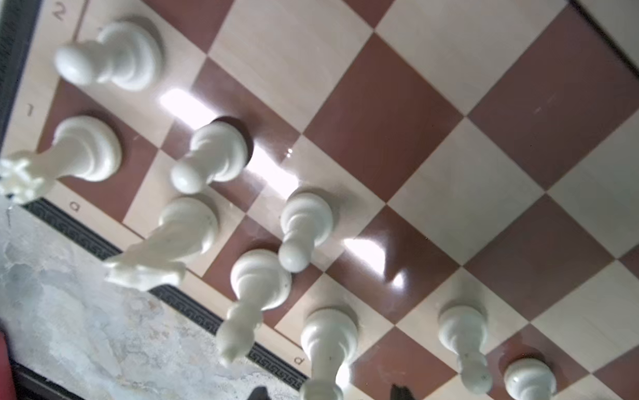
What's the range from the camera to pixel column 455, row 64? 0.086 meters.
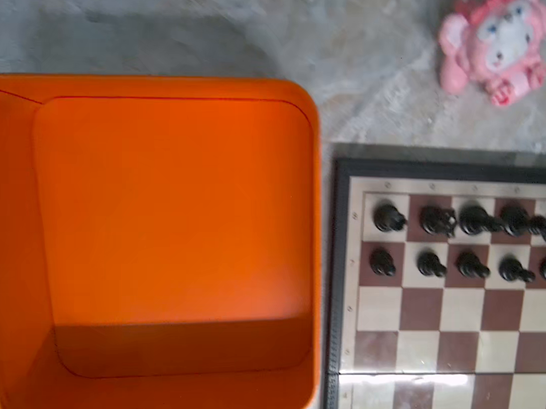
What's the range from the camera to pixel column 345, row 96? 0.237 meters.
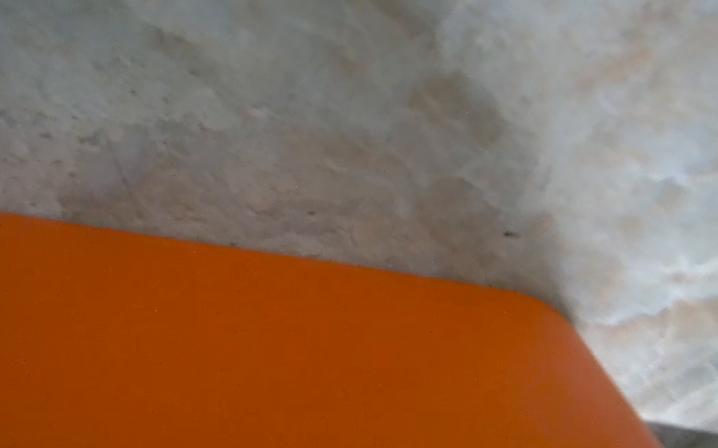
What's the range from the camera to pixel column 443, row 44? 0.075 meters.
